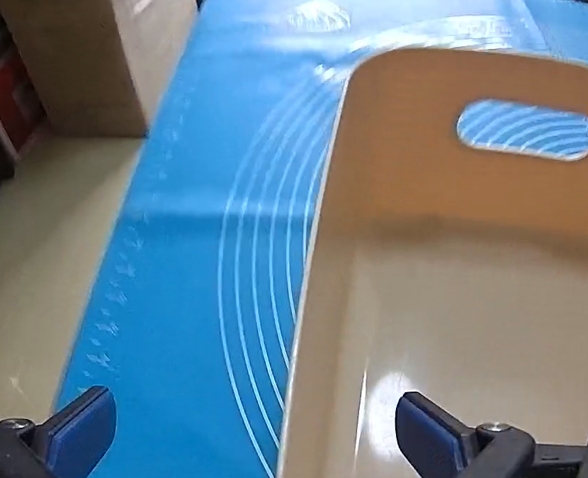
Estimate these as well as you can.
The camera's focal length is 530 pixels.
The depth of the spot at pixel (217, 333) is 27.4 cm.
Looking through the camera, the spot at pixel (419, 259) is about 29.5 cm away.
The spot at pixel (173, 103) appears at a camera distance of 39.7 cm.
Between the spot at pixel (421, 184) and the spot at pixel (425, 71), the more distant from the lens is the spot at pixel (421, 184).
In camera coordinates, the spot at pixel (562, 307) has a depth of 27.2 cm.
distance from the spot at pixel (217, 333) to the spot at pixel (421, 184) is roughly 14.2 cm
